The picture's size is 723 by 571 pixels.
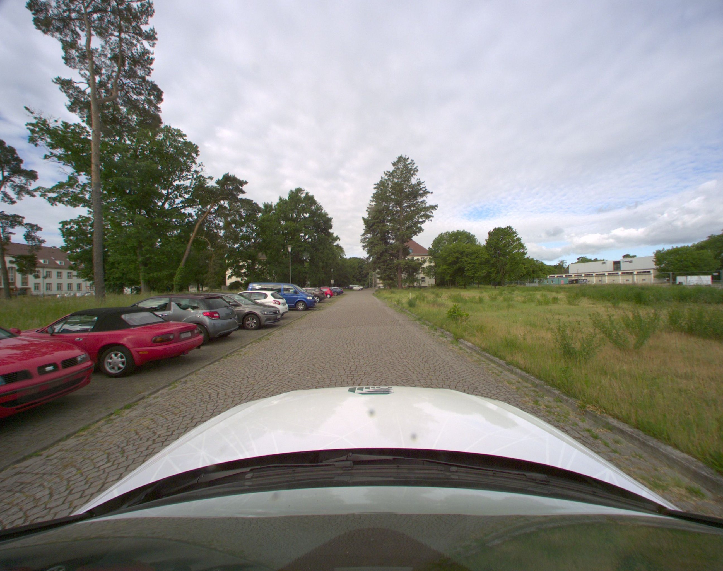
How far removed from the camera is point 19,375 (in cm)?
319

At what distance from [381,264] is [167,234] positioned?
39.3 metres

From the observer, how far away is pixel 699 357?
4921mm

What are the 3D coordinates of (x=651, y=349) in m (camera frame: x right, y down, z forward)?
(5.82, 1.33, 5.53)

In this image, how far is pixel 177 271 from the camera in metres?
39.5

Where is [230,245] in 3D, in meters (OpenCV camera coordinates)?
(-22.17, -6.11, 43.97)

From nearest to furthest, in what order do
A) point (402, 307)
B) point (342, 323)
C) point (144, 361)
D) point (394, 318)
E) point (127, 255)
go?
point (144, 361), point (342, 323), point (394, 318), point (402, 307), point (127, 255)

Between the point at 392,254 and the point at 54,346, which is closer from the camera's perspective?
the point at 54,346

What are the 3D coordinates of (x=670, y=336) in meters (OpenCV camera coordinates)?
(7.06, 1.21, 6.29)

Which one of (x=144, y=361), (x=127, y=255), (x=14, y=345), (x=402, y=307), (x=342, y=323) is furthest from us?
(x=127, y=255)

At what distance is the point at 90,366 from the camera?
3925 mm

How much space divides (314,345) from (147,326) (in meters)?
3.60

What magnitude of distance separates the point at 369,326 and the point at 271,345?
3862mm

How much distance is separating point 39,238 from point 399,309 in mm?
53006

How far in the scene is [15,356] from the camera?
3.33 metres

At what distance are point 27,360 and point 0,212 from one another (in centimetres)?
5480

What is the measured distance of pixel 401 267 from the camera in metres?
58.2

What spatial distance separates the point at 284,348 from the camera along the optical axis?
7065mm

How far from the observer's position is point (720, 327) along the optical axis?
6.12m

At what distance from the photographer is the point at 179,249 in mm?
40041

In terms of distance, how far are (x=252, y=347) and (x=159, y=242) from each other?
45.0 meters

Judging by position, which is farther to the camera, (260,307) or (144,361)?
(260,307)

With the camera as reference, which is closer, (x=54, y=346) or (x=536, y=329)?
(x=54, y=346)
